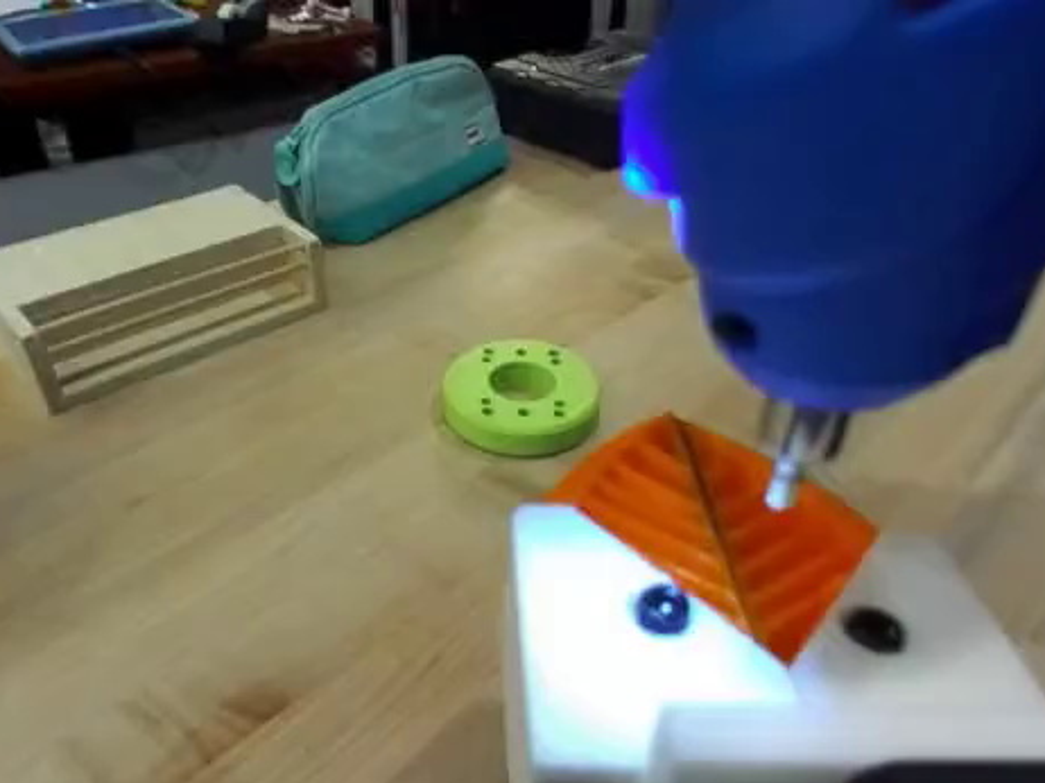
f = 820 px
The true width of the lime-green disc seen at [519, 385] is 85 millimeters.
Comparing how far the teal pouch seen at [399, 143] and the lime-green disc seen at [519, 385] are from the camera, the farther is the teal pouch.
